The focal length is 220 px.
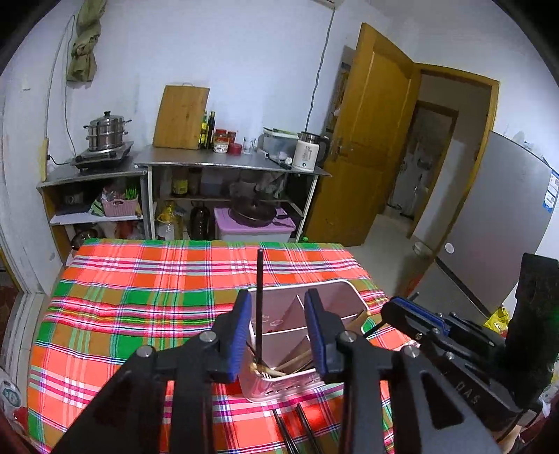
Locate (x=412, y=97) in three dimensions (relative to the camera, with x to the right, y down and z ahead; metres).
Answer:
(1.219, -1.274, 1.305)

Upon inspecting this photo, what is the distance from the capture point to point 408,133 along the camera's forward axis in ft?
8.651

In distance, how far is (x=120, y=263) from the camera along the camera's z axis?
37.9 cm

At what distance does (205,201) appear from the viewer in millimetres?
1509

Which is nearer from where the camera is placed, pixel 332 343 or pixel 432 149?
pixel 332 343

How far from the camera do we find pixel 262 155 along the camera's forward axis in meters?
1.416

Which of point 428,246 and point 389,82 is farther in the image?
point 428,246

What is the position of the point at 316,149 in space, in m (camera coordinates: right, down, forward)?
(0.241, -0.548, 1.210)

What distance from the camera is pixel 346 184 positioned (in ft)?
5.204

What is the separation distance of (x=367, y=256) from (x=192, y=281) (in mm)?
1944

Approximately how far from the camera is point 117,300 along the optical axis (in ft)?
0.980

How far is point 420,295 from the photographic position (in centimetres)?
100.5

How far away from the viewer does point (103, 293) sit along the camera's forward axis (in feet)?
0.976

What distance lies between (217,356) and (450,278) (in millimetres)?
1202

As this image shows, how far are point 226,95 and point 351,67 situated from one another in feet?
2.932

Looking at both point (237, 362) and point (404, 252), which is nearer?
point (237, 362)

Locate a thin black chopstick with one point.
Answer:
[259,297]

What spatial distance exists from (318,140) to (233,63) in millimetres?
819
